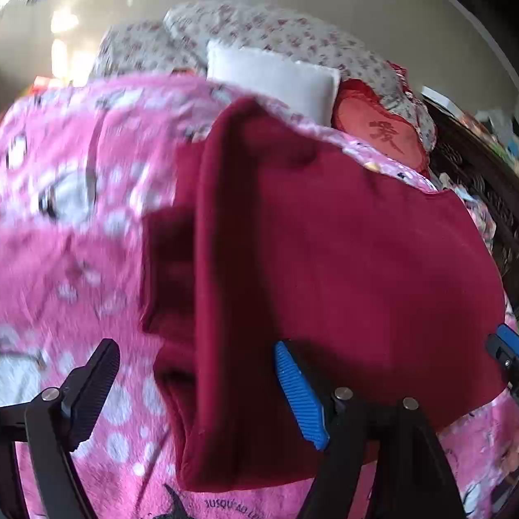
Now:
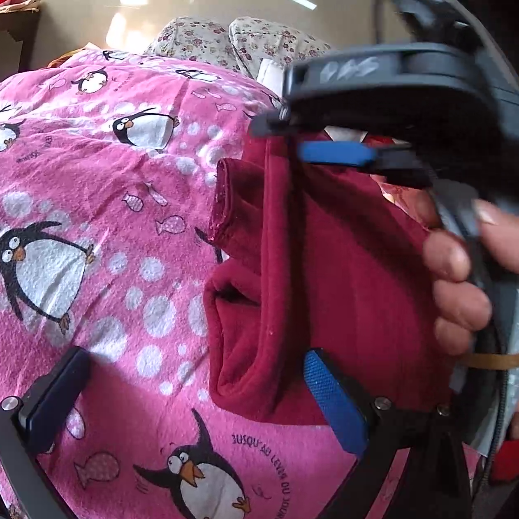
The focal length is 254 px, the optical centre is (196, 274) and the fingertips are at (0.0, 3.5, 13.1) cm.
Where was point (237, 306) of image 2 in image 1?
[187, 386]
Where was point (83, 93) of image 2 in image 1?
[10, 169]
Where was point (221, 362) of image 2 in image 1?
[183, 439]
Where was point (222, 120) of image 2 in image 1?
[146, 151]
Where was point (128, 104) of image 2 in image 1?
[49, 169]
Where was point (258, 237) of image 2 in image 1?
[188, 313]
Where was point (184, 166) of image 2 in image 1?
[113, 229]
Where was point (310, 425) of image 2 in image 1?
[287, 483]
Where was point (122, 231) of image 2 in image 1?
[63, 328]
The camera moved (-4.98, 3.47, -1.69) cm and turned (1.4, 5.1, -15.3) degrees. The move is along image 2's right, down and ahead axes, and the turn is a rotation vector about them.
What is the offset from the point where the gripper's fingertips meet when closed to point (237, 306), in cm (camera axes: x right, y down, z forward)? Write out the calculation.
Same point in image 1: (187, 386)
Lens distortion: small
Without the rotation = (187, 386) rotated by (-1.4, -5.1, 15.3) degrees = (133, 385)
Disparity in x = 133 - 237 = -104 px
Pixels from centre = 133 - 196 = -63 px
Depth = (focal length * move right - pixels from centre * move ahead) / disparity = (254 * (-4.98) - (-63) * (-1.69)) / (-104) = (-1264.92 - 106.47) / (-104) = -1371.39 / (-104) = 13.2 cm
Right of the camera = (x - centre x) * depth / focal length = (237 - 196) * 13.2 / 254 = 2.1 cm
Down from the camera = (y - centre y) * depth / focal length = (306 - 274) * 13.2 / 254 = 1.7 cm
From the fingertips = (right, down, depth) - fingertips = (2.1, 1.7, 13.2) - (0.0, 3.5, 13.1) = (2.1, -1.8, 0.1) cm
Between the fingers? maybe
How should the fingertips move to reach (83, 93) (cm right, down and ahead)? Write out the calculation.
Same point in image 1: (10, 169)
Lens distortion: too large to triangulate
Depth: about 18.2 cm
Right of the camera: about -11.0 cm
Down from the camera: about -17.7 cm
From the fingertips = (right, down, depth) - fingertips = (-11.0, -17.7, 18.2) - (0.0, 3.5, 13.1) = (-11.0, -21.2, 5.1) cm
Between the fingers? no
